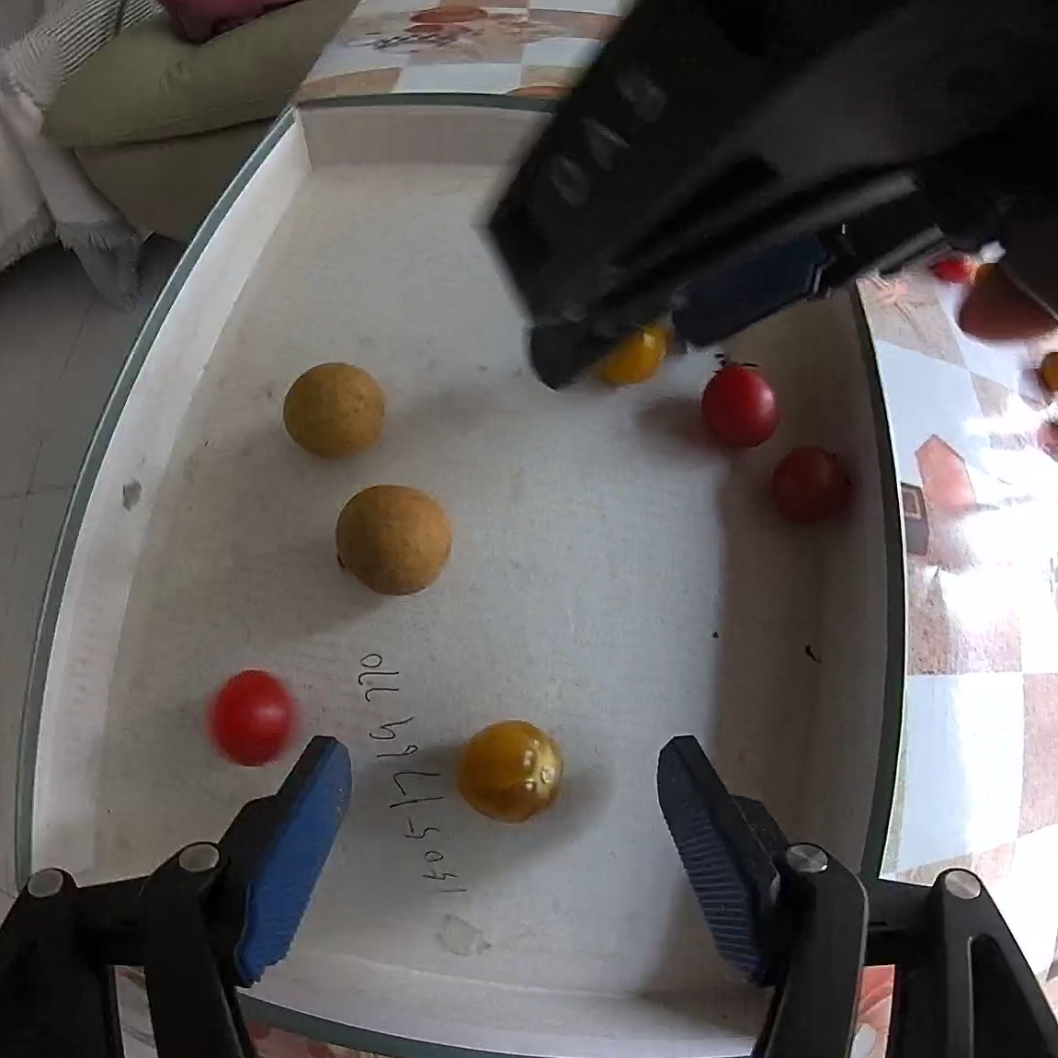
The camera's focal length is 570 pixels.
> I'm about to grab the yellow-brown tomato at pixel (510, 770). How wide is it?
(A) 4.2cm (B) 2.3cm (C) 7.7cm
B
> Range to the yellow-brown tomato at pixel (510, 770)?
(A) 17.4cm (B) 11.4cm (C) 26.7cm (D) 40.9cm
B
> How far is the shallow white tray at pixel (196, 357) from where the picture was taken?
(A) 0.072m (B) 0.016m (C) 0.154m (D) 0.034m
C
